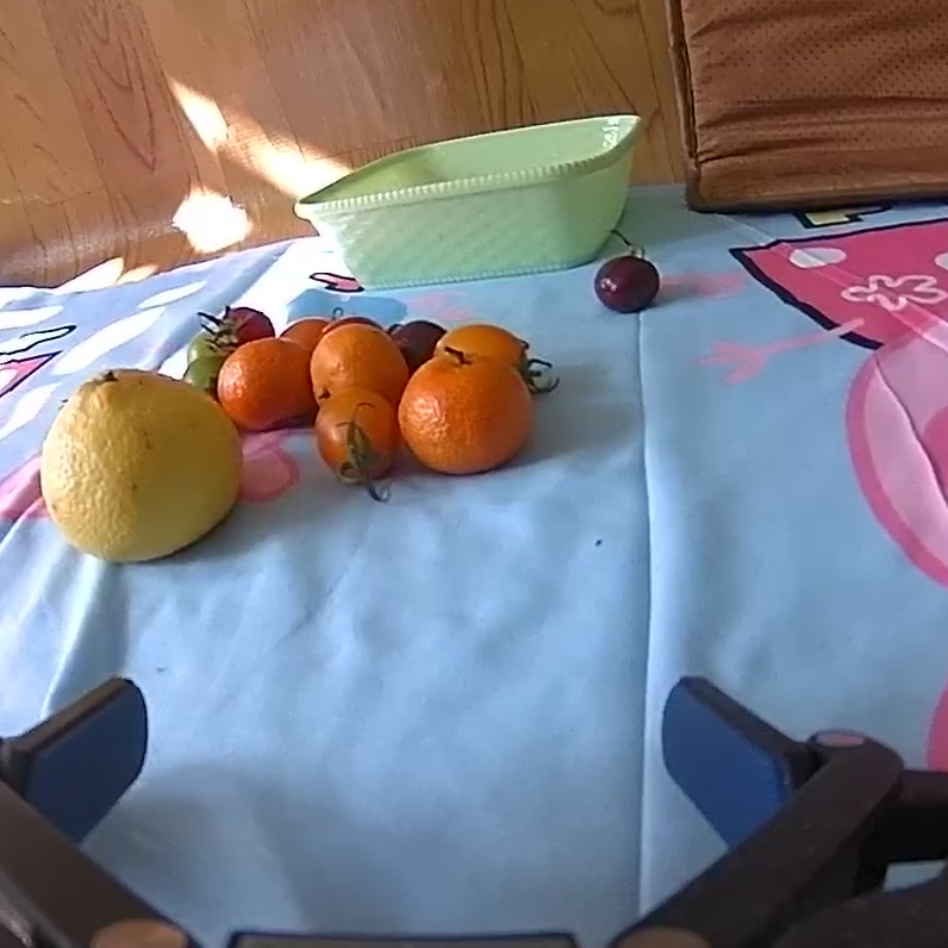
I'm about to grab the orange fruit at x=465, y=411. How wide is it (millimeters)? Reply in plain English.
The orange fruit at x=465, y=411: about 40mm.
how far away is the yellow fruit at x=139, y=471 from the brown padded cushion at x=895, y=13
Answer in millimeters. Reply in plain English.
Around 535mm.
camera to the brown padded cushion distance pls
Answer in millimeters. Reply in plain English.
The camera is 451mm from the brown padded cushion.
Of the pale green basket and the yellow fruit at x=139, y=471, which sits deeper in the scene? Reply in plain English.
My answer is the pale green basket.
